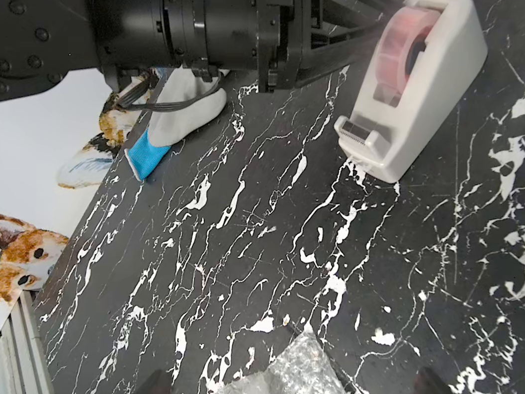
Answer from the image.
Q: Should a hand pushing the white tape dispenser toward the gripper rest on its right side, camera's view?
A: yes
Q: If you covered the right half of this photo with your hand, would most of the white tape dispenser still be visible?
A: no
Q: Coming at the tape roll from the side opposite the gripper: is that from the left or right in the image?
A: right
